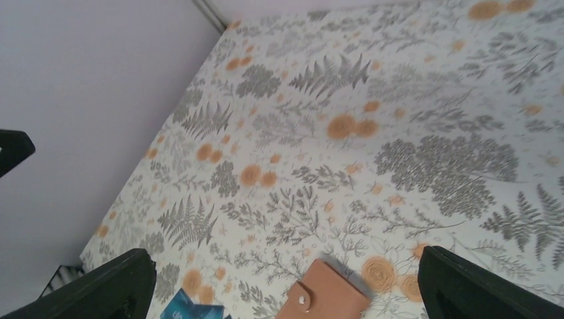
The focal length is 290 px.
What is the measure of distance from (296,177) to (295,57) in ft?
0.892

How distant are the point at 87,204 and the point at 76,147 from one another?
138 mm

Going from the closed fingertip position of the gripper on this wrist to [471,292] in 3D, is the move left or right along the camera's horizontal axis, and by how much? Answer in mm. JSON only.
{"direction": "right", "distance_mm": 44}

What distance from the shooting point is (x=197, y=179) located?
0.560 metres

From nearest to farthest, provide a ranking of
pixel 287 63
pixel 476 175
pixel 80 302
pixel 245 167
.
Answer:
pixel 80 302
pixel 476 175
pixel 245 167
pixel 287 63

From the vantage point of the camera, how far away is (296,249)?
15.39 inches

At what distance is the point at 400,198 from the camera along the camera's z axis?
13.91 inches

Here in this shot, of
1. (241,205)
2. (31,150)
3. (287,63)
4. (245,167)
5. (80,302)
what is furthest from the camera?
(287,63)

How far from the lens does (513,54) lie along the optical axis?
36.3cm

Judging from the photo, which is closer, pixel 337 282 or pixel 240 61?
pixel 337 282

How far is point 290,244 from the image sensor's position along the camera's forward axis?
39.9cm

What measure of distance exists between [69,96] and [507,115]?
2.484 feet

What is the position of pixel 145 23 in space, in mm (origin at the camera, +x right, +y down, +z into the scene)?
(-322, -325, 664)

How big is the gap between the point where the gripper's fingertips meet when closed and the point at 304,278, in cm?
27.7

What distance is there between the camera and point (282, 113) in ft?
1.718

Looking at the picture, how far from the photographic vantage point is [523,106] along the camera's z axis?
33.0cm

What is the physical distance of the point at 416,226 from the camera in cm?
33.0

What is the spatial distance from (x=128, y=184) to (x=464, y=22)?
2.416 ft

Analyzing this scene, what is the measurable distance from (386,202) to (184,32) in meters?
0.666

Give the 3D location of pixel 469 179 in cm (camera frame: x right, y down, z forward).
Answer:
(21.4, 2.0, 32.4)

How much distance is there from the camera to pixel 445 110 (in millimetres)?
374

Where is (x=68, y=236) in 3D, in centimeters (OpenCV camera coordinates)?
(-49.3, 17.0, 64.8)

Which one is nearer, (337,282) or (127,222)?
(337,282)

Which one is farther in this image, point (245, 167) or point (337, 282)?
point (245, 167)

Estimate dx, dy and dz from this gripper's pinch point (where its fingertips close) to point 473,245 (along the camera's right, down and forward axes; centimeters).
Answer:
(19.7, 5.3, 19.9)

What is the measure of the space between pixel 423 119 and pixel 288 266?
0.882 feet

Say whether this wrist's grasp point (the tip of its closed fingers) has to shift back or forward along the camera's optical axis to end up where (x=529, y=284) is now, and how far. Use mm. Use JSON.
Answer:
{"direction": "forward", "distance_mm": 166}
